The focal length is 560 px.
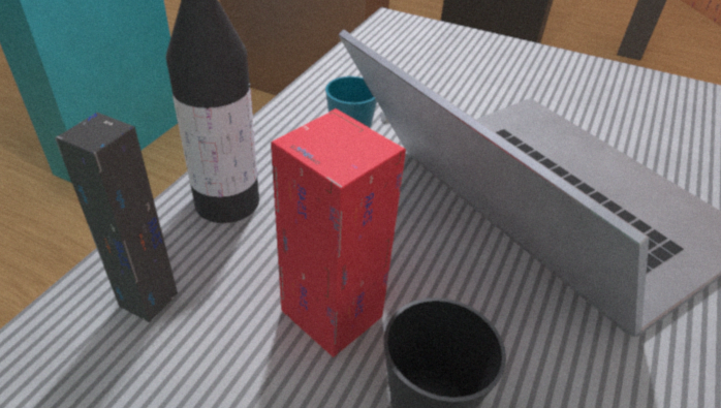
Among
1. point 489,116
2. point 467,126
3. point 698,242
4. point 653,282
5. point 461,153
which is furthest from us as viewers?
point 489,116

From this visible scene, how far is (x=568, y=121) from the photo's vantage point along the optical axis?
792mm

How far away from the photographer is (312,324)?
49.6cm

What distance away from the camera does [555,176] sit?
401mm

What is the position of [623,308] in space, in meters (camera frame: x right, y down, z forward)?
(0.225, 0.090, 0.489)

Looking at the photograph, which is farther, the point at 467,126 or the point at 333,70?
the point at 333,70

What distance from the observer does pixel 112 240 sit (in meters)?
0.446

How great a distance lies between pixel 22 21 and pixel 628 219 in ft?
5.653

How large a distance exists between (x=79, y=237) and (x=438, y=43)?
1.462m

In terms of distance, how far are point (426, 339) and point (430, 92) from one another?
0.209 meters

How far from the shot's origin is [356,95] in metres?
0.734

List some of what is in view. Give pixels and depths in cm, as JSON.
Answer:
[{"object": "laptop", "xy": [557, 207], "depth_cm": 42.7}, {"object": "box", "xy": [335, 225], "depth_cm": 39.2}, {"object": "cup", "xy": [440, 364], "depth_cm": 48.3}]

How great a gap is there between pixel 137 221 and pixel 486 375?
11.98 inches

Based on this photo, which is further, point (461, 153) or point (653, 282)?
point (653, 282)

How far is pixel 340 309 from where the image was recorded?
0.457 metres

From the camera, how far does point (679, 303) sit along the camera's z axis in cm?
55.8

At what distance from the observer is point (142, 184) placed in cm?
43.8

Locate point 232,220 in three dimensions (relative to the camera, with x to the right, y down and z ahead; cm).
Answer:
(-14.3, 1.9, 61.8)
